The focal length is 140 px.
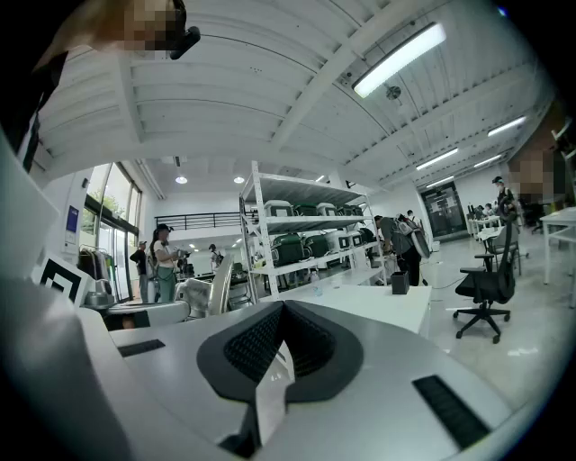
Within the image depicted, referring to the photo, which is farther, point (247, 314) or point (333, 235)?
point (333, 235)

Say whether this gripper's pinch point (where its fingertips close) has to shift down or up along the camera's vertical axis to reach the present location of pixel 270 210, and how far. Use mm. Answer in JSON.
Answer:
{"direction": "up", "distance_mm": 273}

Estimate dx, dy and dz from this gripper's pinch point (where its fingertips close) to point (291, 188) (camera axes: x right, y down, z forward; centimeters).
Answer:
(6.5, -56.3, 139.2)

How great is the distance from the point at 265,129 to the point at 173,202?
5902mm

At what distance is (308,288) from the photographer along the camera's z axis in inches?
62.92

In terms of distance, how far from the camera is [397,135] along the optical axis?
1.787 metres

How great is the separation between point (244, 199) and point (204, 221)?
508.6 cm

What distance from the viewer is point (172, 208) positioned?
5020mm

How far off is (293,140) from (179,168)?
4524 mm

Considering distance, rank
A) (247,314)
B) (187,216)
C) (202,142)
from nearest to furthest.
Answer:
(247,314) → (202,142) → (187,216)

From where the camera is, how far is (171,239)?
481.2cm

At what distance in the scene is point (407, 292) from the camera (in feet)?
1.928

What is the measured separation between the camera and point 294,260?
125.1cm

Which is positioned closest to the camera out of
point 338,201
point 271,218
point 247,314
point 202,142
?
point 247,314

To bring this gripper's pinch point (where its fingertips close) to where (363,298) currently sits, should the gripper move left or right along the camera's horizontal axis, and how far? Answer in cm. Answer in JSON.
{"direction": "right", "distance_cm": 48.4}

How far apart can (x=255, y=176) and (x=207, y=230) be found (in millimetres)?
5408

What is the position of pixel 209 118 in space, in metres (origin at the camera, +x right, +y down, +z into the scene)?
(-0.945, -1.420, 1.245)

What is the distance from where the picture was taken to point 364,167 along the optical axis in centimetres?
302.2

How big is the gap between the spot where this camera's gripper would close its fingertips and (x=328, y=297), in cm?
95.4

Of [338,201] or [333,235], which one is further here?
[338,201]

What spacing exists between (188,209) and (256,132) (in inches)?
212.20

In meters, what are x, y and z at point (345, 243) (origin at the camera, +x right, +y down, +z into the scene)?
(0.743, 0.126, 1.626)

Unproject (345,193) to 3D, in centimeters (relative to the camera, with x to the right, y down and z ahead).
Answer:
(87.0, -59.5, 186.6)

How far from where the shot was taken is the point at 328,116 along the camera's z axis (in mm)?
1540

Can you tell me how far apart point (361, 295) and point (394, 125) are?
9.289 feet

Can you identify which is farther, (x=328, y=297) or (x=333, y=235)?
(x=333, y=235)

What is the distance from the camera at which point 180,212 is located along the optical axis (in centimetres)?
515.5
